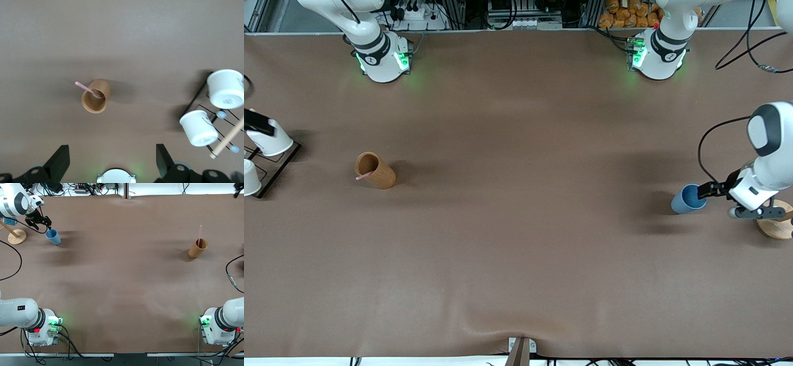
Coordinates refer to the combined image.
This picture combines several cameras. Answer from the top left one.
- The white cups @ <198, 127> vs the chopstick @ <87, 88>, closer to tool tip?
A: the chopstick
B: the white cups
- A
